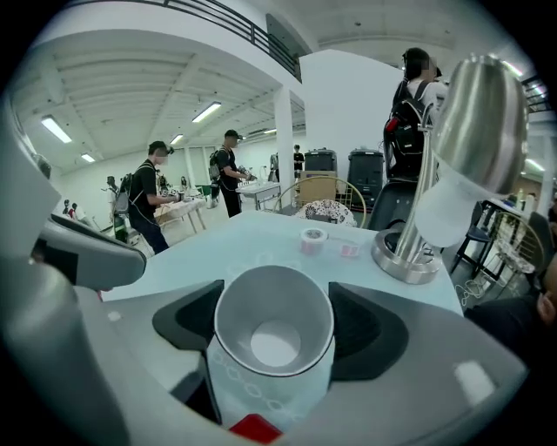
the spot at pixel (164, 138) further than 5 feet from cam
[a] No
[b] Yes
b
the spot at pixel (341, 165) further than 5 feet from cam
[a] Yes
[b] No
a
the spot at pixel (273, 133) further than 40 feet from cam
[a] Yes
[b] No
b
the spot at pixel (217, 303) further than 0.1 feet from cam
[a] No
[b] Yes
b
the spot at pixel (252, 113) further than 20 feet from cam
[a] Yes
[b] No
b
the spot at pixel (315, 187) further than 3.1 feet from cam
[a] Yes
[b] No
a
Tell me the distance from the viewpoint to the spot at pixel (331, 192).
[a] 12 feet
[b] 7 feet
b
